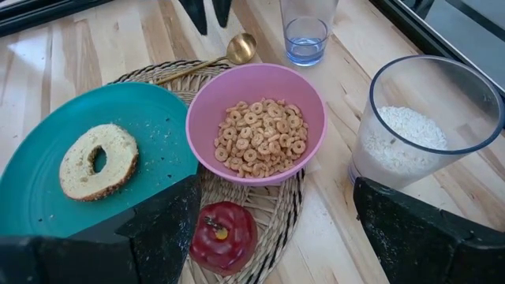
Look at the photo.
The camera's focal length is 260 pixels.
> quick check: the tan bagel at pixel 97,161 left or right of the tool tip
My answer: left.
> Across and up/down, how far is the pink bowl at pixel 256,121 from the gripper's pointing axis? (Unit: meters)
It's 0.010 meters left and 0.031 meters down.
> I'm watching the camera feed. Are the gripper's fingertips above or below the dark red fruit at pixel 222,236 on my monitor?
In the shot, the gripper's fingertips are above the dark red fruit at pixel 222,236.
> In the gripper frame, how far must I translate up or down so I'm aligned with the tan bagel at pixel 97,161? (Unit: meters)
You'd move 0.085 meters down.
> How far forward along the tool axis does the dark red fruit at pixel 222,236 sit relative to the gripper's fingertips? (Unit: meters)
Still 0.088 meters.
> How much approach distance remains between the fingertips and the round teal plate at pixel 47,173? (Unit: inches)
Approx. 8.3 inches.
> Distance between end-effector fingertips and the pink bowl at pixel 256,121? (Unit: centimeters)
The pink bowl at pixel 256,121 is 21.5 centimeters away.
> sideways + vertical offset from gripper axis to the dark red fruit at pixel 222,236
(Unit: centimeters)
Move 4.1 centimeters left and 10.2 centimeters down.
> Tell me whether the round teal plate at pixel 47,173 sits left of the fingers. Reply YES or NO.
YES
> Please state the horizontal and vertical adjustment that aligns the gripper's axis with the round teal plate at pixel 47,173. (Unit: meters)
You'd move 0.295 meters left and 0.103 meters down.
